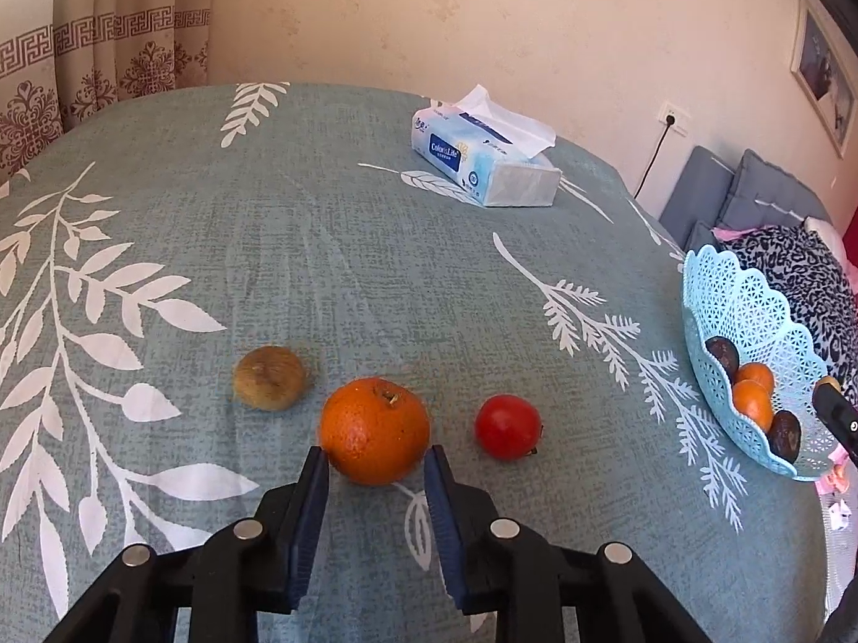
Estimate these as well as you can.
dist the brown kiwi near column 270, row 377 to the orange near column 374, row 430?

Approximately 4.7 cm.

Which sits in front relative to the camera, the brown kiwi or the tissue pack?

Looks like the brown kiwi.

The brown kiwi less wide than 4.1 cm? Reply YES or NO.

YES

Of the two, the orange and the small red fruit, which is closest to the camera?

The orange is the nearer one.

